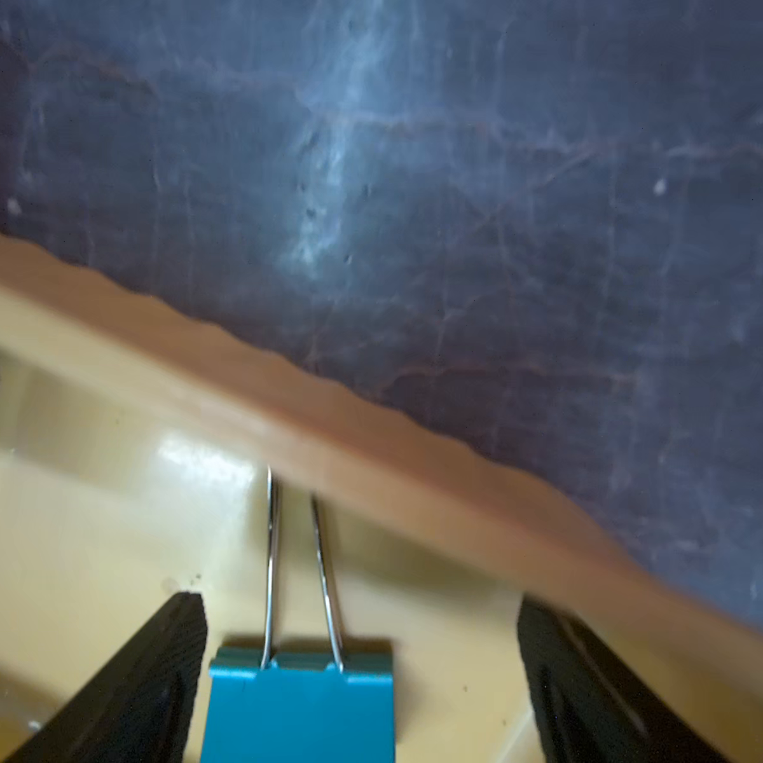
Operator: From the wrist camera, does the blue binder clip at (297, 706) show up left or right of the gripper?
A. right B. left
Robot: B
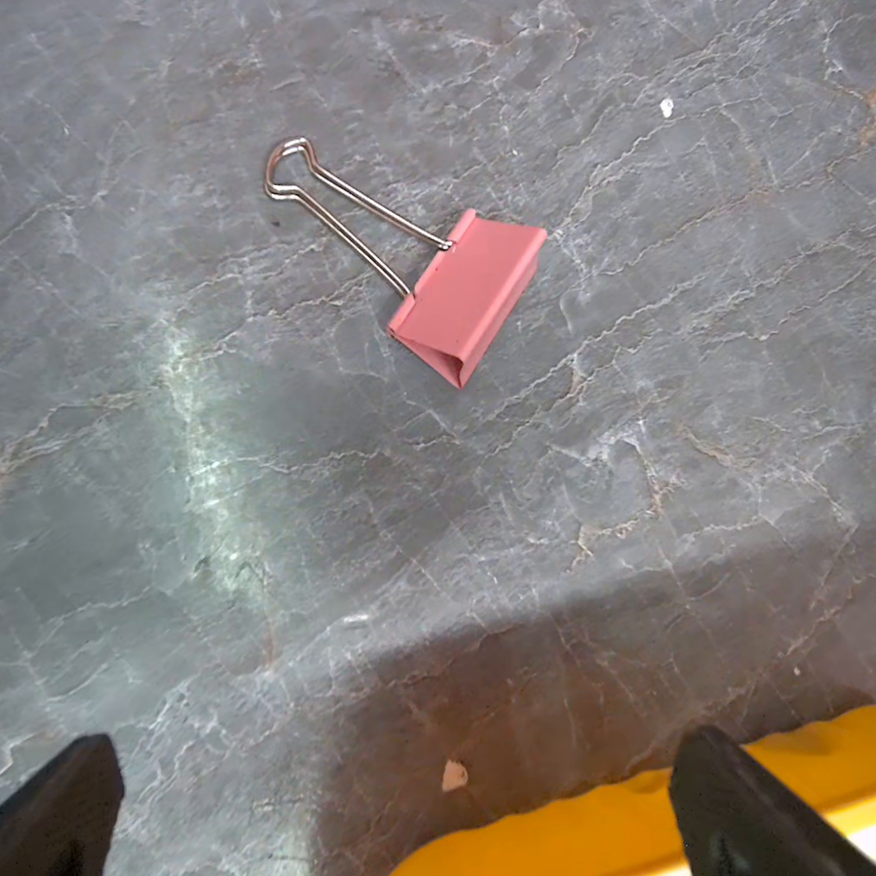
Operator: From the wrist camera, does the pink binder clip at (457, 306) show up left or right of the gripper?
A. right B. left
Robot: A
